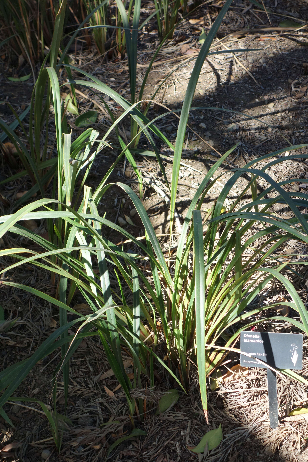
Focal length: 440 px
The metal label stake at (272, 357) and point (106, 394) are 0.280 metres apart.
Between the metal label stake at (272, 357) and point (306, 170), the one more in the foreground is the metal label stake at (272, 357).
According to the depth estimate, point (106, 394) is 0.734 metres from the camera.
